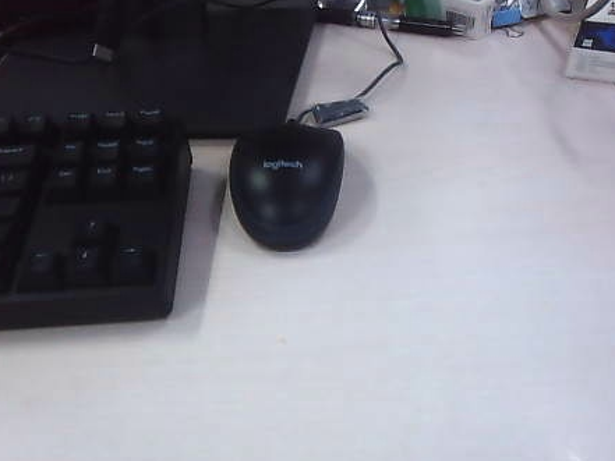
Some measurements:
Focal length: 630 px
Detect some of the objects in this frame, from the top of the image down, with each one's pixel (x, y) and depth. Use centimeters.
1. black pen: [347, 17], 55.5 cm
2. black computer mouse: [285, 181], 31.8 cm

